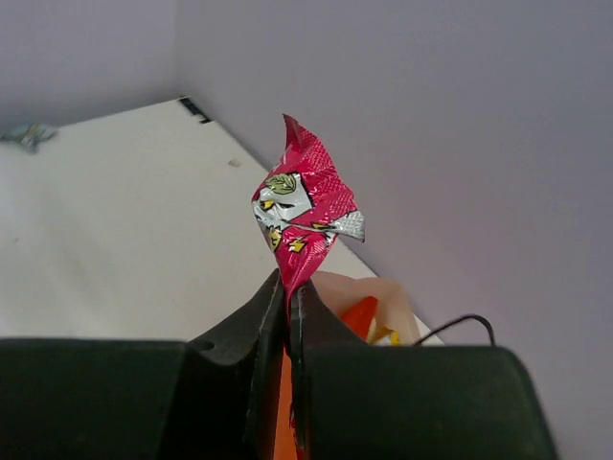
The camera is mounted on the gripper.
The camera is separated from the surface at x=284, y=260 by 12 cm.
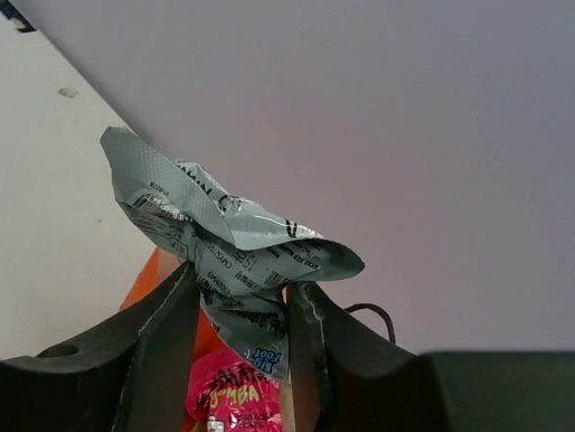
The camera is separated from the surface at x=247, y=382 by 34 cm.
